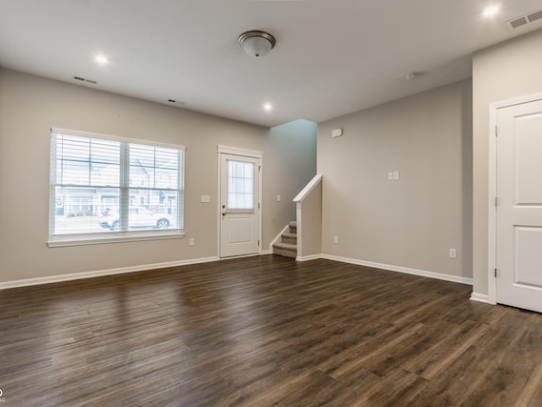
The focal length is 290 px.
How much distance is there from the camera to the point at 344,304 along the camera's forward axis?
3.00 meters

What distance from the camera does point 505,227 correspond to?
2890mm

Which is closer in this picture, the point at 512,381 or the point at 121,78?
the point at 512,381

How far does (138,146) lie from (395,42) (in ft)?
12.7

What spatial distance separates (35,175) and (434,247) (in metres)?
5.46

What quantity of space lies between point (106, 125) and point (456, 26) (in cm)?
454

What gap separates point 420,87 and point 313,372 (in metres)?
3.99

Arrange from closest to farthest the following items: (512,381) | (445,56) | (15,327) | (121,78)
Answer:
(512,381) < (15,327) < (445,56) < (121,78)

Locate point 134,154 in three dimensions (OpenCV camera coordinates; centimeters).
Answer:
(-214, -77, 467)

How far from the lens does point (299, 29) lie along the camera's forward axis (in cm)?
279

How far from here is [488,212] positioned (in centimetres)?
299

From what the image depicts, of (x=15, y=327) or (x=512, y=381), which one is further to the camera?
(x=15, y=327)

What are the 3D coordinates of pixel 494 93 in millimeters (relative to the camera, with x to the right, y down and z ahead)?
(2333, -1140, 2962)

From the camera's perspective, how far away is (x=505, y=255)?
2889mm

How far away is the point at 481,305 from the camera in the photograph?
292 centimetres

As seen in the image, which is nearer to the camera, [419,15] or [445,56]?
[419,15]

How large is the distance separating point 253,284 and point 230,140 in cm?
302

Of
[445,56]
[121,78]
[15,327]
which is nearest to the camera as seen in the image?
[15,327]

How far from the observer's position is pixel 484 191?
3.03m

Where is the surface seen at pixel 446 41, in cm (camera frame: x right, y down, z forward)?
(179, -165, 292)

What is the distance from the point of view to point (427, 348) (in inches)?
81.2

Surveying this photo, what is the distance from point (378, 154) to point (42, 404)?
15.8ft

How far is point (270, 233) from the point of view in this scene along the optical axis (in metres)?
6.28
